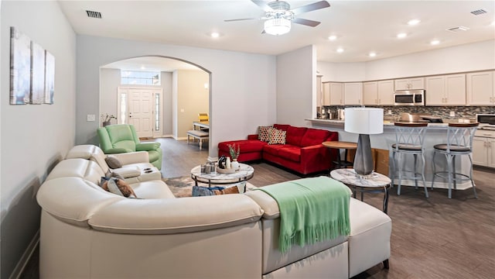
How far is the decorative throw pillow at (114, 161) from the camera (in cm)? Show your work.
Edges: (106, 156), (118, 168)
True size ≈ 21.8 cm
Size in the image = √((118 - 106)² + (168 - 156)²) = 17 px
Focal length ≈ 270 px
Depth = focal length × true size / size in the image = 270 × 21.8 / 17 = 346.2 cm
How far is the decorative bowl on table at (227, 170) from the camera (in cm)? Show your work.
Edges: (216, 170), (239, 170)
True size ≈ 31.3 cm
Size in the image = 239 - 216 = 23 px
Depth = focal length × true size / size in the image = 270 × 31.3 / 23 = 367.4 cm
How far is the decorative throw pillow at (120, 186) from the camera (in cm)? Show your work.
Edges: (100, 184), (136, 196)
True size ≈ 29.9 cm
Size in the image = √((136 - 100)² + (196 - 184)²) = 38 px
Depth = focal length × true size / size in the image = 270 × 29.9 / 38 = 212.4 cm
